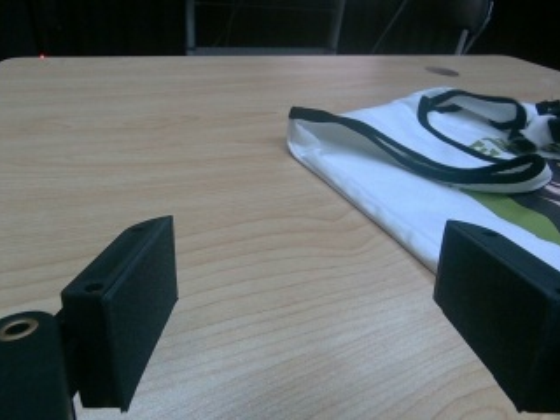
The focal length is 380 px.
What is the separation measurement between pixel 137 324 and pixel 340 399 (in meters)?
0.088

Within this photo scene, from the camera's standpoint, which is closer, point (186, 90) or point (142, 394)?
point (142, 394)

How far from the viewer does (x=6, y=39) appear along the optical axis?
1.081 meters

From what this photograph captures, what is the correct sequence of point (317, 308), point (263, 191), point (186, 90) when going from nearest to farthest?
point (317, 308) < point (263, 191) < point (186, 90)

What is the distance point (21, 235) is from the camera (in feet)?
0.600

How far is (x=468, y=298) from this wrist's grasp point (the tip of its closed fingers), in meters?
0.046

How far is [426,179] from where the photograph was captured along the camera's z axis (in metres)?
0.269

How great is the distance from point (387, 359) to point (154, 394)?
88 millimetres

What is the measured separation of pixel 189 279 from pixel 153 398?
0.183 ft

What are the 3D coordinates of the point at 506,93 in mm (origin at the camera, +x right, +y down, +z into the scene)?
(289, -149, 490)

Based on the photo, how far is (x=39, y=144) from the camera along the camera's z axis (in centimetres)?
25.7

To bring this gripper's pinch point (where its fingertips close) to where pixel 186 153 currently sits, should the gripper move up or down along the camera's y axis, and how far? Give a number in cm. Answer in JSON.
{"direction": "up", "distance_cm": 4.8}

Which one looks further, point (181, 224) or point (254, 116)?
point (254, 116)

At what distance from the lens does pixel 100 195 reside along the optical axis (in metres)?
0.217

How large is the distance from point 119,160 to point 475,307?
0.756 feet

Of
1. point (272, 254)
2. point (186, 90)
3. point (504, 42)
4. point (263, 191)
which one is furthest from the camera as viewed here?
point (504, 42)

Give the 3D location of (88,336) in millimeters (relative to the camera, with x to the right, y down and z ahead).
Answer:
(-34, 22, 66)

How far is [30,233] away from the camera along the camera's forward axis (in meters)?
0.184

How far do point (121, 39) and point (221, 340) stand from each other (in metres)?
2.039

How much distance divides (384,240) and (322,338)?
0.257 ft

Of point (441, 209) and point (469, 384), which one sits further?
point (441, 209)

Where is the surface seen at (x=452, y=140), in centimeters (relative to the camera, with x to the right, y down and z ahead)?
(14.5, -5.8, 32.4)

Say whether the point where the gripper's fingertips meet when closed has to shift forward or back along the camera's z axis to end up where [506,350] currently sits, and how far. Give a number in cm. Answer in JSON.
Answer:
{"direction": "back", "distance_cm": 3.7}

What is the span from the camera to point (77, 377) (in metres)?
0.067

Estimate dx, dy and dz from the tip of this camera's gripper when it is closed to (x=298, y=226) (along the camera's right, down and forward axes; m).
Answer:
(0.004, 0.002, 0.100)

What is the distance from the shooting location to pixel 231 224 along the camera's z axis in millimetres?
208

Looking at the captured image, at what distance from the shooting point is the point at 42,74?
370 millimetres
